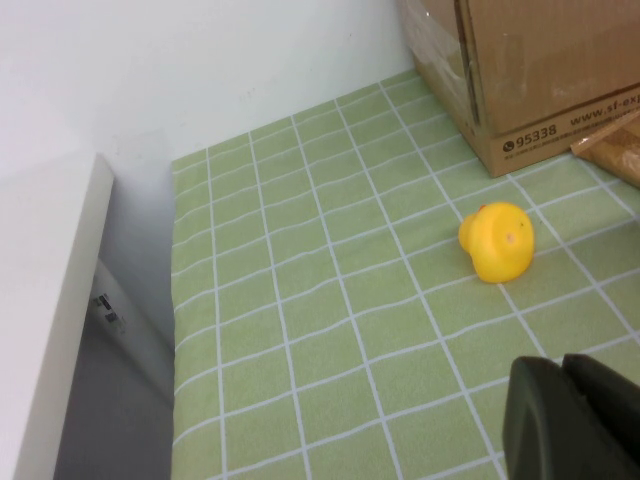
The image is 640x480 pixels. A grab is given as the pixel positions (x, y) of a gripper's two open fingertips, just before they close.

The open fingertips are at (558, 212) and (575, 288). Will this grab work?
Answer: No

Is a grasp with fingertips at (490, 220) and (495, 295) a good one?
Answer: Yes

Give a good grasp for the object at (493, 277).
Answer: [[446, 261], [554, 246]]

